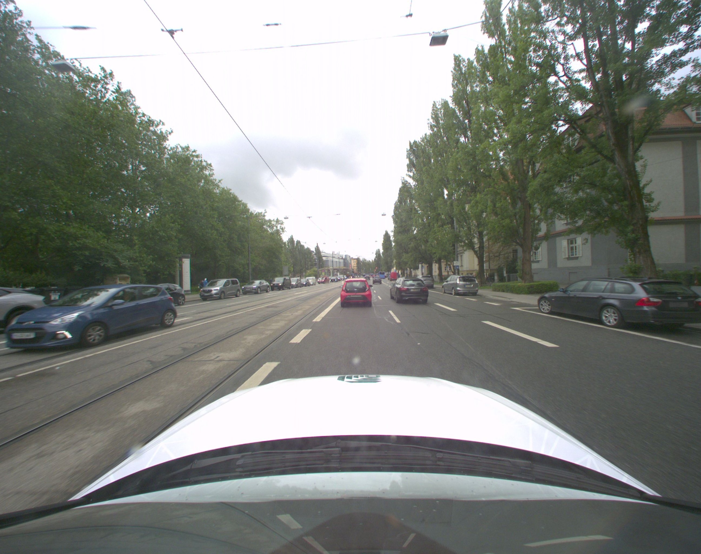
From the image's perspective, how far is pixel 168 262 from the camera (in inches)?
1016

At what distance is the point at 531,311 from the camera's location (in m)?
11.0

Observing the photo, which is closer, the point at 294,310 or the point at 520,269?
the point at 294,310

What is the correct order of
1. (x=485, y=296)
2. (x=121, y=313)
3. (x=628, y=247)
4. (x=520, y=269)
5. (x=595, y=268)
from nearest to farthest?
1. (x=121, y=313)
2. (x=628, y=247)
3. (x=485, y=296)
4. (x=520, y=269)
5. (x=595, y=268)

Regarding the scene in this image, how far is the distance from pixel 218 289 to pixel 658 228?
118 ft

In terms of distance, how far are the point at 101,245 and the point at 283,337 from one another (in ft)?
70.2

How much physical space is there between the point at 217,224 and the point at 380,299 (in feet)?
111

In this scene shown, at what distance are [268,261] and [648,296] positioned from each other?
214 feet

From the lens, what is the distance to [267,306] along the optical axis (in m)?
14.5

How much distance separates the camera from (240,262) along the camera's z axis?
4078 cm

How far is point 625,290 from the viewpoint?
727 centimetres

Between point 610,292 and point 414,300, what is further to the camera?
point 414,300

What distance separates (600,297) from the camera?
7.89 m

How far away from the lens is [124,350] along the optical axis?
19.0 feet

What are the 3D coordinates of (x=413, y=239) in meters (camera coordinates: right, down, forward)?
(12.31, -7.59, 56.03)

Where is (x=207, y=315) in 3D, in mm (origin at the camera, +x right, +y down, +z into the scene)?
(-6537, 1741, 11581)

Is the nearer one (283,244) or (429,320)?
(429,320)

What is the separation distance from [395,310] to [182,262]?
27033 millimetres

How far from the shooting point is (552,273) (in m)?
27.5

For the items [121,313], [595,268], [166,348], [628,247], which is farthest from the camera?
[595,268]

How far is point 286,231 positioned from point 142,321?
68728 millimetres

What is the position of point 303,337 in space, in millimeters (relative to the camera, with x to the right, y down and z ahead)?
(-1331, 1563, 6665)

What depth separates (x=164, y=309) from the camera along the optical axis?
8676mm
